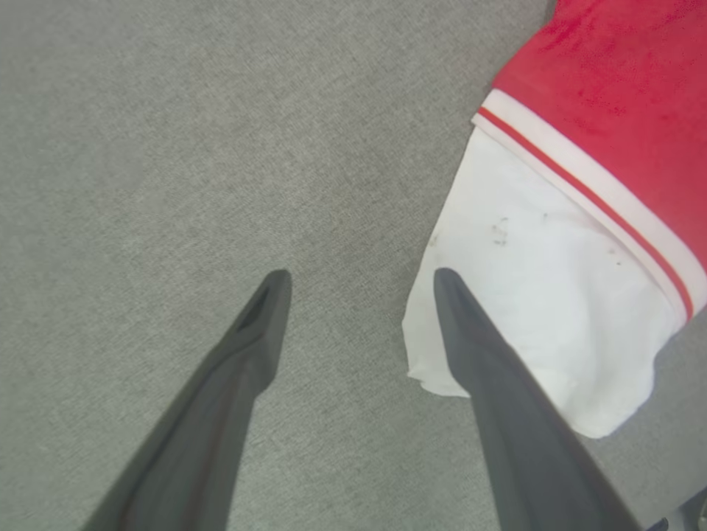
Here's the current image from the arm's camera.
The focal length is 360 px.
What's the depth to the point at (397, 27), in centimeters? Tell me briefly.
17.8 cm, roughly.
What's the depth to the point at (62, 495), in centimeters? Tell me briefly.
20.2 cm, roughly.
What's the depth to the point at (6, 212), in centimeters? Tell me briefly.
20.9 cm, roughly.
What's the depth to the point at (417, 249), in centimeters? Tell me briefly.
17.6 cm, roughly.
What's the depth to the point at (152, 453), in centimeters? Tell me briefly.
5.9 cm, roughly.
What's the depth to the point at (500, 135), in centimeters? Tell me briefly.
16.5 cm, roughly.
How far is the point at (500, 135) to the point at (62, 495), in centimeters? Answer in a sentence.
That's roughly 30.1 cm.
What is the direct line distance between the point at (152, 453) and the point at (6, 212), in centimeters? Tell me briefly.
23.3 cm
